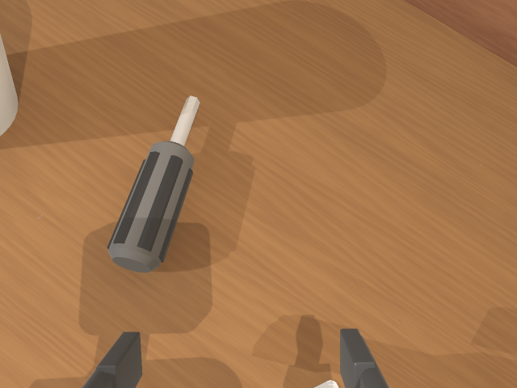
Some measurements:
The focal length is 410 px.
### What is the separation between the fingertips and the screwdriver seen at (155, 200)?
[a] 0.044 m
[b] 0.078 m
[b] 0.078 m

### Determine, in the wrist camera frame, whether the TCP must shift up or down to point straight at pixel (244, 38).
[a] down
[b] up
[b] up

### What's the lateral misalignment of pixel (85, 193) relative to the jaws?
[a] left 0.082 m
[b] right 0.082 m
[a] left 0.082 m

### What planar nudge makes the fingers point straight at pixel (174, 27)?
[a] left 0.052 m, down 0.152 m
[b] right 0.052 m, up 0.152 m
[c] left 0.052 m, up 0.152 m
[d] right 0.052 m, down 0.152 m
[c] left 0.052 m, up 0.152 m

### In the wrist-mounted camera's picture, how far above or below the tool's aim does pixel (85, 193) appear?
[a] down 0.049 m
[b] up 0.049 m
[b] up 0.049 m

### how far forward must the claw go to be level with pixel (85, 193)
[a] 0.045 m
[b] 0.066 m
[b] 0.066 m

